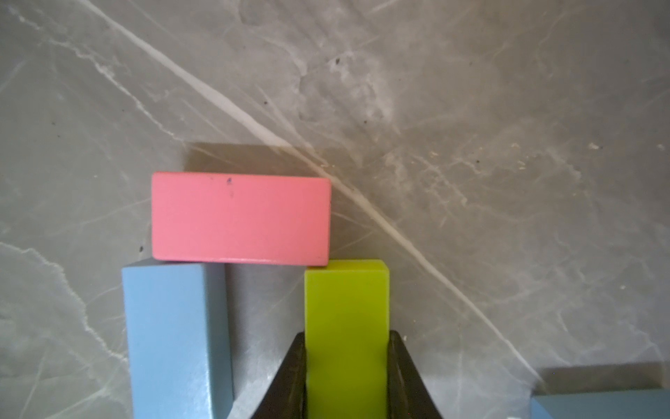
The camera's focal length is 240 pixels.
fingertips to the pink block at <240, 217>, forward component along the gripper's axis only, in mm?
7
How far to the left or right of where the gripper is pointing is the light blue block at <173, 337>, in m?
0.060 left
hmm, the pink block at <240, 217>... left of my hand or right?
left
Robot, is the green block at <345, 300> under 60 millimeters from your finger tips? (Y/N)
Y
